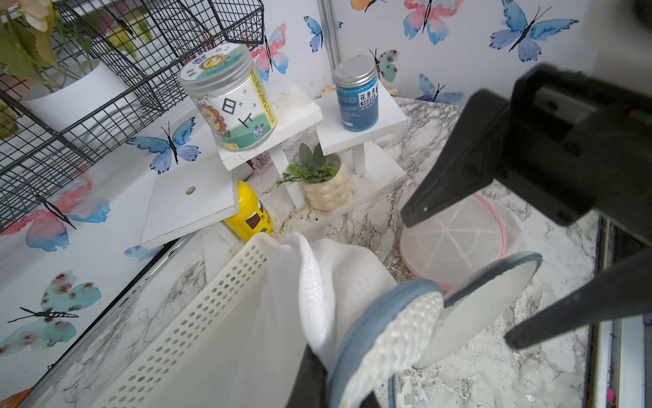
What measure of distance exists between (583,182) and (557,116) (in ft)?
0.100

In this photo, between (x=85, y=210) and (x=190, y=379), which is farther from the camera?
(x=85, y=210)

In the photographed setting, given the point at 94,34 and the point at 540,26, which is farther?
the point at 540,26

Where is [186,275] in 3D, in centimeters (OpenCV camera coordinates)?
(-30.0, 13.4, 48.1)

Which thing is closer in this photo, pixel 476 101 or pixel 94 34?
pixel 476 101

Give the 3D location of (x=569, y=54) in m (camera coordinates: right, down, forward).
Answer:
(0.497, -0.298, 0.472)

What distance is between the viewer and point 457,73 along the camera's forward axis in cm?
60.6

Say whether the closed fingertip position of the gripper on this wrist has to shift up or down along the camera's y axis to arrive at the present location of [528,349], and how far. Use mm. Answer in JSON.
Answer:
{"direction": "down", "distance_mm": 129}

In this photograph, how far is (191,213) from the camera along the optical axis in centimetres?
34.9

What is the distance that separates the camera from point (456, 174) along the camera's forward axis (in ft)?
0.401

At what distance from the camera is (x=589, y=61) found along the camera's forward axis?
0.463 meters

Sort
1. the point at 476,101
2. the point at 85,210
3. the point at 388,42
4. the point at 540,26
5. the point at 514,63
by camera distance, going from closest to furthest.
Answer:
the point at 476,101, the point at 85,210, the point at 540,26, the point at 514,63, the point at 388,42

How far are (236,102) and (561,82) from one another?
10.36 inches

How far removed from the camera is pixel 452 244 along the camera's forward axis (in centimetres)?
35.2

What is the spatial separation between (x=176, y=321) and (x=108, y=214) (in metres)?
0.282

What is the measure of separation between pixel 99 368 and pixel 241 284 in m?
0.288

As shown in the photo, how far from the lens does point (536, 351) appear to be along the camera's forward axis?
306 millimetres

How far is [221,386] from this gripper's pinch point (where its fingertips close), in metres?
0.370

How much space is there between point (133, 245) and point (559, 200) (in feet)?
2.258

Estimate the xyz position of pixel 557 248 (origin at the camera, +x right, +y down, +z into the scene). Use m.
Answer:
(0.373, 0.061, 0.373)

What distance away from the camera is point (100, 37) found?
14.12 inches

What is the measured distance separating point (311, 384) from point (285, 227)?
433mm

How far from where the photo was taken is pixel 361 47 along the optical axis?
0.707 m

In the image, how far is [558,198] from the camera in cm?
11.7

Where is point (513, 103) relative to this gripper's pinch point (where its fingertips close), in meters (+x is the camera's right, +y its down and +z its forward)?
(0.094, -0.101, 0.022)

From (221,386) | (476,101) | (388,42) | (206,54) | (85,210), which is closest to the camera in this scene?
(476,101)

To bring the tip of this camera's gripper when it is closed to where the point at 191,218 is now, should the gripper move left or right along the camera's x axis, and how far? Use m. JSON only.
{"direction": "left", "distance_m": 0.207}
